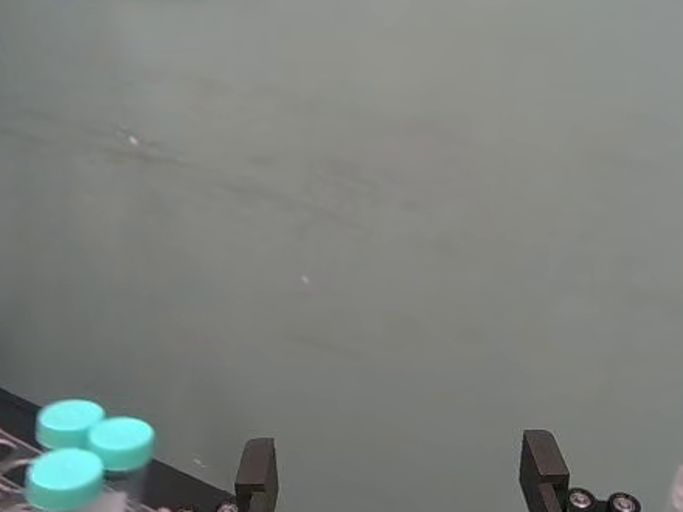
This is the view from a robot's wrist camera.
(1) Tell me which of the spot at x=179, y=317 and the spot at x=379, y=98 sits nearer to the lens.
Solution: The spot at x=379, y=98.
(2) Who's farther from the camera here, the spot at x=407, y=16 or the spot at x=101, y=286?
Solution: The spot at x=101, y=286.
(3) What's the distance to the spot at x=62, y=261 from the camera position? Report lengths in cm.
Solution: 104.5 cm.
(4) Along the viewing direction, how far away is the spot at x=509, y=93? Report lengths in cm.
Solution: 68.1 cm.
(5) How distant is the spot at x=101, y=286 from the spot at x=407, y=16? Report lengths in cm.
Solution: 65.0 cm.
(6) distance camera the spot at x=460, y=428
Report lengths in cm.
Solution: 79.4 cm.
